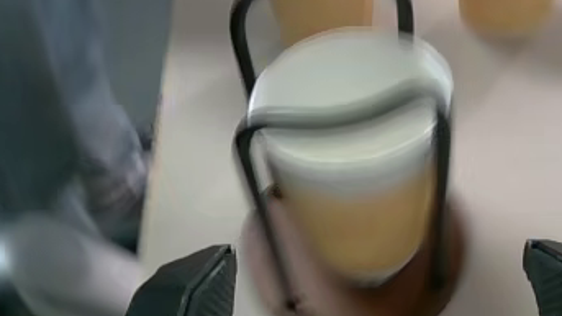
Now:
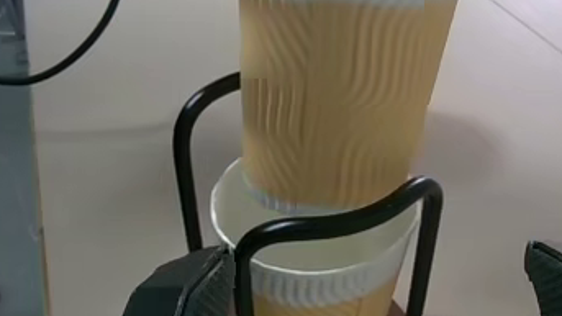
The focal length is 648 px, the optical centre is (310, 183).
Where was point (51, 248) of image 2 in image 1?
[165, 108]
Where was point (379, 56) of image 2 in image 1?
moved
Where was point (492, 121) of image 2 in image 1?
out of view
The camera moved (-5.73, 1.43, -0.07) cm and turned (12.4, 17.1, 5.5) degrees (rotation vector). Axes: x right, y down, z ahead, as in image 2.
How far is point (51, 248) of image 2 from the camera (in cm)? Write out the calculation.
Same point in image 1: (165, 108)
Lens distortion: small
With the camera's turn undone = (165, 108) rotated by (-12.4, -17.1, -5.5) degrees = (-61, 275)
Parallax in x = -61 - 51 = -112 px
Pixels from centre = -61 - 310 = -371 px
Depth = (focal length * move right - pixels from centre * move ahead) / parallax = (648 * (-5.73) - (-371) * (-0.07)) / (-112) = (-3713.04 - 25.97) / (-112) = -3739.01 / (-112) = 33.4 cm
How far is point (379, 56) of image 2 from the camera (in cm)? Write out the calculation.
Same point in image 1: it moved, so can't triangulate
Depth ~ 17.5 cm
